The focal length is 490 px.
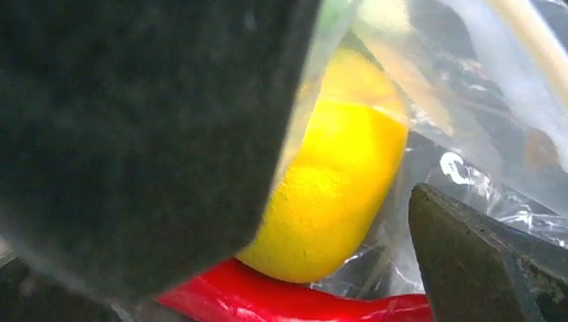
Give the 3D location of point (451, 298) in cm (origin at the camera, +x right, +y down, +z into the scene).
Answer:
(4.0, 3.3, 12.0)

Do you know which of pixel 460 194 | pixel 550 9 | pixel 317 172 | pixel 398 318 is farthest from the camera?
pixel 550 9

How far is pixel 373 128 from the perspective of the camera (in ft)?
0.432

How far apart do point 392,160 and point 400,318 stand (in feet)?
0.185

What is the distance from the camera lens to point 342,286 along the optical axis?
0.588 feet

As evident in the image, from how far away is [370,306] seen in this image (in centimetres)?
16.2

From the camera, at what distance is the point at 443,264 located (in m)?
0.125

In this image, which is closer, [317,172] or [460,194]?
[317,172]

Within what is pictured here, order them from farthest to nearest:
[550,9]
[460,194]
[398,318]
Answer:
[550,9], [460,194], [398,318]

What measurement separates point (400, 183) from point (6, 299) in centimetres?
14.4

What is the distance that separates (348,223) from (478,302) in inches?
1.55

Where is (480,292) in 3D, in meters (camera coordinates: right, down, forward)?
(0.040, 0.027, 0.103)

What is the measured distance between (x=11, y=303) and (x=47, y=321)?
0.016 meters

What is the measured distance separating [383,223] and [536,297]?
0.106 m

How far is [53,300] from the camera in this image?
0.104 metres

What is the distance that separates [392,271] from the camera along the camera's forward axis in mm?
181

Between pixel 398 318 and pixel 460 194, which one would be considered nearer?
pixel 398 318

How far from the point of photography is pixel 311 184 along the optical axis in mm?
127

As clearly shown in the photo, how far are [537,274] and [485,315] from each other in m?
0.022

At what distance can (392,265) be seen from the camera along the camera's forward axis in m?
0.182

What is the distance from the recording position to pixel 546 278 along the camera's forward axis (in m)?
0.081

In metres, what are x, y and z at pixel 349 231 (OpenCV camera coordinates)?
(0.018, 0.019, 0.136)

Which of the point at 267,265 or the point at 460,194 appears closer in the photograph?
the point at 267,265
